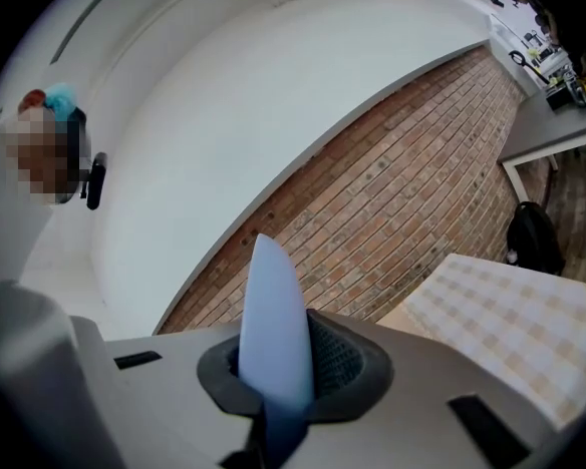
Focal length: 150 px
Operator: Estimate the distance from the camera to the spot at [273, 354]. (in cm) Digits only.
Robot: 6
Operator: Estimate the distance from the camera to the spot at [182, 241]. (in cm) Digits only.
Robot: 70
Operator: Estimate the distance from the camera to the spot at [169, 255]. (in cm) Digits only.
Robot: 73
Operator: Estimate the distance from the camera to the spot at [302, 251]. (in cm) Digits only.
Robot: 72
